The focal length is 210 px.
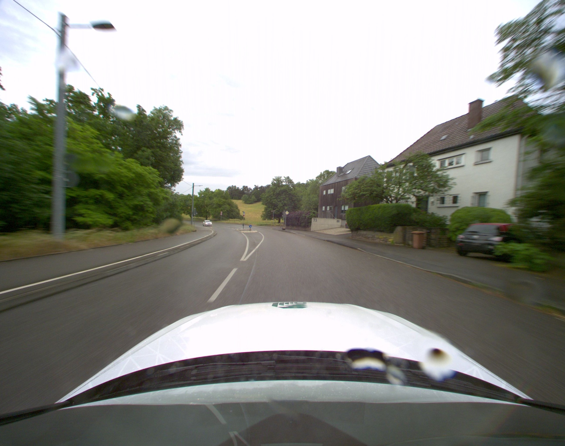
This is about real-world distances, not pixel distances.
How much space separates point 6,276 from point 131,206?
10122 millimetres

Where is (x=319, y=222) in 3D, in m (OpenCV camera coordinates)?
(4.52, 0.03, 29.09)

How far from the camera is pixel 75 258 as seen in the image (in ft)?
23.8

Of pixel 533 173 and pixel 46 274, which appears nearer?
pixel 46 274

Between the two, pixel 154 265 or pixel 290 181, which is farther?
pixel 290 181

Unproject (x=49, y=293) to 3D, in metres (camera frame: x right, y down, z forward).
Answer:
(-4.89, 1.45, 4.36)

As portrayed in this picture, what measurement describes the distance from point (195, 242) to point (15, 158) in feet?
27.8

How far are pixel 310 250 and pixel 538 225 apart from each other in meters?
8.30

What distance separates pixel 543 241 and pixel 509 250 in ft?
2.57

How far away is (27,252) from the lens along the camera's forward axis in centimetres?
686

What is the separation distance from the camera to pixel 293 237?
21058 millimetres

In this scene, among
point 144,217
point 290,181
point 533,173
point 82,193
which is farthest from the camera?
point 290,181

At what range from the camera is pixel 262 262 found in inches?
325

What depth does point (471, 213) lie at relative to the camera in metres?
11.5

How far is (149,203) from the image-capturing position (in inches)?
572

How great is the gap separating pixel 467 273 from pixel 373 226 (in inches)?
371

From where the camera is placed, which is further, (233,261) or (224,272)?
(233,261)

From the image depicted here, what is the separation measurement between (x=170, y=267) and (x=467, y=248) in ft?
37.5

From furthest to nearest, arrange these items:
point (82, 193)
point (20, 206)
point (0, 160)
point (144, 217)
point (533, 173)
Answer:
point (144, 217), point (82, 193), point (20, 206), point (0, 160), point (533, 173)

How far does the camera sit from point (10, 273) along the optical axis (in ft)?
16.8

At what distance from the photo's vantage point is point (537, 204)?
228 inches

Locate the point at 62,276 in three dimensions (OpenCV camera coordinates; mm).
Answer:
(-5588, 1343, 5277)

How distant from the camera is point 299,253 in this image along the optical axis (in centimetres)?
1054
